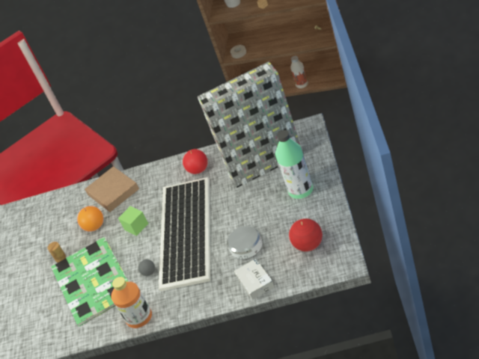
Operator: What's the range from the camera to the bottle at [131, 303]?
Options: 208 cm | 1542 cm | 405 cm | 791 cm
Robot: 208 cm
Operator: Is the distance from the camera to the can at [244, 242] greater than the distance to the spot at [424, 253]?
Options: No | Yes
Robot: No
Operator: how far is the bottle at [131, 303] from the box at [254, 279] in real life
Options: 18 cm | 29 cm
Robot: 29 cm
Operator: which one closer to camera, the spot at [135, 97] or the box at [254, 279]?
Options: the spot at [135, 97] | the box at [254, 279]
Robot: the box at [254, 279]
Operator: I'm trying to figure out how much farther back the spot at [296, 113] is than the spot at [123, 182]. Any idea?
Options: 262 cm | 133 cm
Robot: 133 cm
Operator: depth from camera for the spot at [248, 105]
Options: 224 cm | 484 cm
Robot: 224 cm
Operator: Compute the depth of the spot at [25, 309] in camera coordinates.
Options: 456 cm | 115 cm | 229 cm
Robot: 229 cm
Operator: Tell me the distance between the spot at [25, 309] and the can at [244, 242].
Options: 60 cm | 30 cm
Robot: 60 cm
